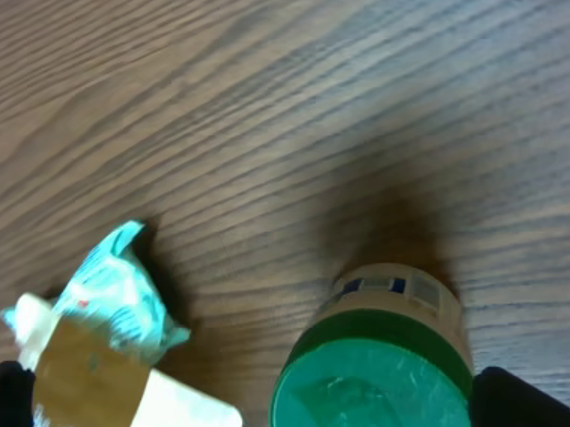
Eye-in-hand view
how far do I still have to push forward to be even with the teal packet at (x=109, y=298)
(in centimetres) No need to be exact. 12
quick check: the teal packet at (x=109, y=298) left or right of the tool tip left
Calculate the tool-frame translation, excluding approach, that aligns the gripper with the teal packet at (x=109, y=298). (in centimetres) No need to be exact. left: 8; down: 6
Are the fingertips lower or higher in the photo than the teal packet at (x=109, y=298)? lower
